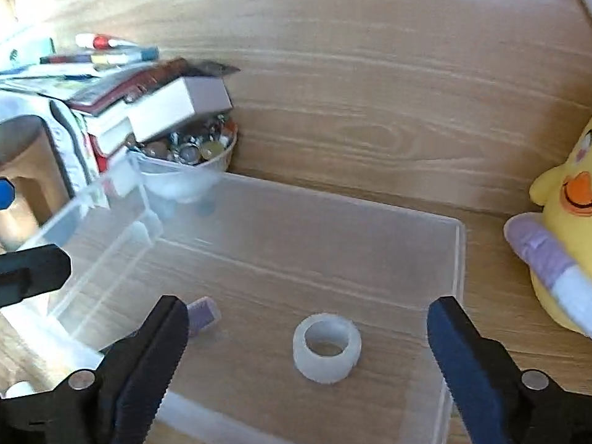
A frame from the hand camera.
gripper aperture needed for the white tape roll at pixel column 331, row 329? 3.8 cm
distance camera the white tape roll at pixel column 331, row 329 22.1 cm
